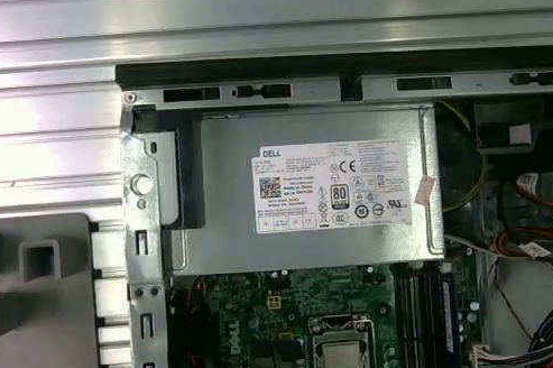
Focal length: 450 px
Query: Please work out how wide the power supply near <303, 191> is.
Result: Close to 7.9 centimetres.
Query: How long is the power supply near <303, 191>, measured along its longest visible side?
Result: Maybe 12.9 centimetres.
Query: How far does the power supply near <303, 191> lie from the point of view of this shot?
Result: It's 22.0 centimetres away.
